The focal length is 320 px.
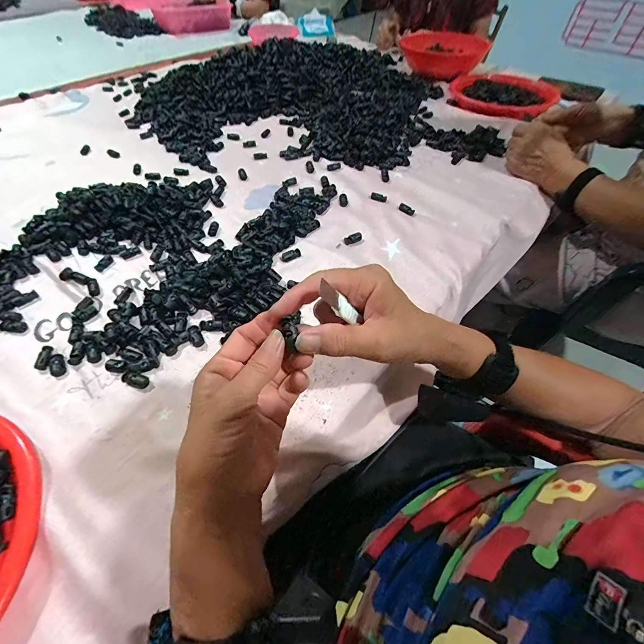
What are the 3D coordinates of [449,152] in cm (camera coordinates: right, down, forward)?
(25.2, -33.7, 63.0)

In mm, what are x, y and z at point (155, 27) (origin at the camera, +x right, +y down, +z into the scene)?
(-620, -1094, 1179)

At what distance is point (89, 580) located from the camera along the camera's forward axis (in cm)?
23.8

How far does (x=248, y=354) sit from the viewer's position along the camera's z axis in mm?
252

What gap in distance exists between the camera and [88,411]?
324mm

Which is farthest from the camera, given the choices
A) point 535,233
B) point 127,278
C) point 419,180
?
point 419,180

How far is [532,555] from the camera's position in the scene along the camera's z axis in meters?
0.180

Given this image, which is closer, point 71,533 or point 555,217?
point 71,533

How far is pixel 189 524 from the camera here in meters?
0.185

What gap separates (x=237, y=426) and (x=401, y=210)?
453 millimetres

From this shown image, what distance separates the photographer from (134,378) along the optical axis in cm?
34.0

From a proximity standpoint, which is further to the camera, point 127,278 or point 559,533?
point 127,278

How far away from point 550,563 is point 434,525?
0.278 feet

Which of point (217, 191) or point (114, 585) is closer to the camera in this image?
point (114, 585)

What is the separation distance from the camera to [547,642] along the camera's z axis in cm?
14.4

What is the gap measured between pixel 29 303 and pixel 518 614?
0.557 m

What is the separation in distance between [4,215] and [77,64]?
74.9cm

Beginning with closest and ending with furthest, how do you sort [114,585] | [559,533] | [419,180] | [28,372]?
[559,533] < [114,585] < [28,372] < [419,180]

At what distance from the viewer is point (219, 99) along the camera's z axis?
73.4cm

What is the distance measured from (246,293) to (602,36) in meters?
1.908

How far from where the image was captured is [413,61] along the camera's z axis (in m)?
0.870

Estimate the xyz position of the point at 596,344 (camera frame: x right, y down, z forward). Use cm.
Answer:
(51.8, 4.3, 60.0)

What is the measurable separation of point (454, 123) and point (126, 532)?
94.9 centimetres
